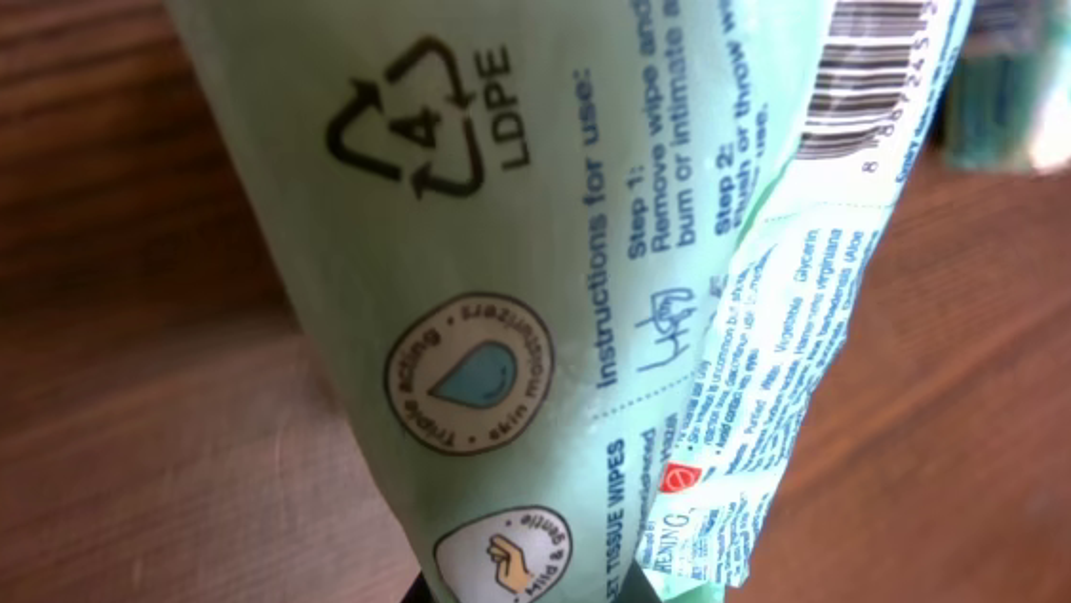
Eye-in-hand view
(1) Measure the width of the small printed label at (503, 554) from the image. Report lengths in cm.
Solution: 1.3cm
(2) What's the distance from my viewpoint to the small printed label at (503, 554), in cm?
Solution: 6.1cm
